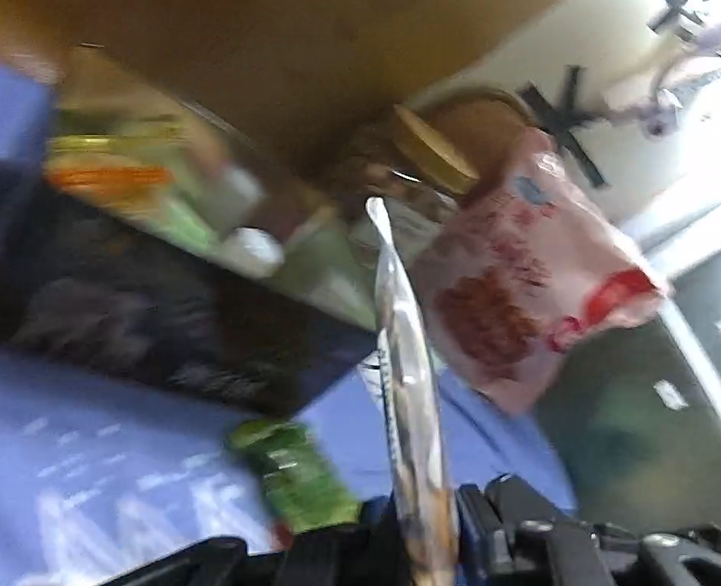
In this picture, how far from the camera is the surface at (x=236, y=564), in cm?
8.5 cm

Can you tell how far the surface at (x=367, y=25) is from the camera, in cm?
40.9 cm

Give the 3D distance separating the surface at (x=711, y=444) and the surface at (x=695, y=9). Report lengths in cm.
50.5 cm

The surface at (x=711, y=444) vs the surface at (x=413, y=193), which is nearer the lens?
The surface at (x=413, y=193)

